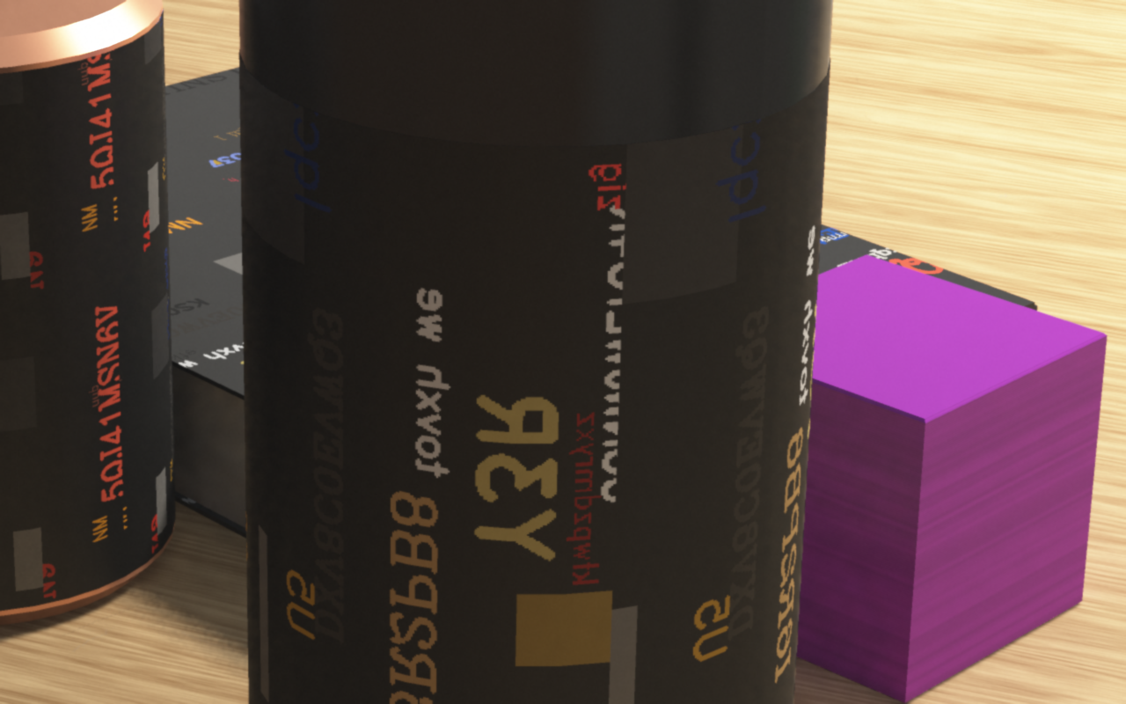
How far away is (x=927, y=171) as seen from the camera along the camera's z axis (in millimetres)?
836

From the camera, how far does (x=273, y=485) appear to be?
43.7 centimetres

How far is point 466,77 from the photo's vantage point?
0.396 meters

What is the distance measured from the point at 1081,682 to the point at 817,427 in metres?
0.067

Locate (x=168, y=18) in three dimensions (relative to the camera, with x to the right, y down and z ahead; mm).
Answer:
(-110, -93, 936)

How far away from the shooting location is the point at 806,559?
1.936 ft

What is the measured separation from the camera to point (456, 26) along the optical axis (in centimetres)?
39.4

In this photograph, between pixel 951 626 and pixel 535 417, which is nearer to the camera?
pixel 535 417

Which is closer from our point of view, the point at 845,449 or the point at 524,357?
the point at 524,357

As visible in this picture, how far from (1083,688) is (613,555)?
0.193m

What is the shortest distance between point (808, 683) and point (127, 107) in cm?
15.6

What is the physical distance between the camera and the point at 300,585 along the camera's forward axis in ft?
1.431

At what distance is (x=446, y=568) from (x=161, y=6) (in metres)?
0.200

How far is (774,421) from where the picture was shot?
0.431 meters

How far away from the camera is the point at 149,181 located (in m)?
0.592

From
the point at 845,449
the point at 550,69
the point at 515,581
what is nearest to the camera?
the point at 550,69

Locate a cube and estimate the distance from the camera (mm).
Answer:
(940, 475), 571 mm

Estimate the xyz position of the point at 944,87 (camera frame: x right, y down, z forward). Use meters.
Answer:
(0.102, -0.071, 0.896)
